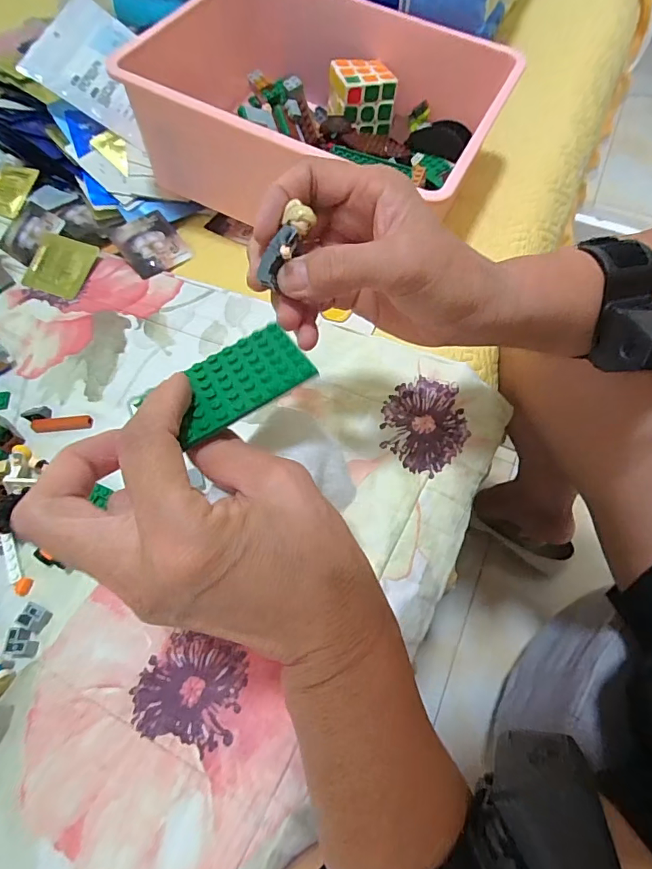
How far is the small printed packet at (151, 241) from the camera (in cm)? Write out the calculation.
Edges: (133, 220), (169, 272)
Actual span: about 6.3 cm
Span in pixels = sqrt((169 - 133)^2 + (272 - 220)^2) = 63 px
Focal length: about 460 px
Distance from the camera = focal length * actual span / span in pixels = 460 * 6.3 / 63 = 46.0 cm
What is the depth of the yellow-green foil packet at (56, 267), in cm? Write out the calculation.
Edges: (74, 239), (46, 294)
Actual span: about 6.2 cm
Span in pixels = sqrt((74 - 46)^2 + (294 - 239)^2) = 62 px
Distance from the camera = focal length * actual span / span in pixels = 460 * 6.2 / 62 = 46.0 cm
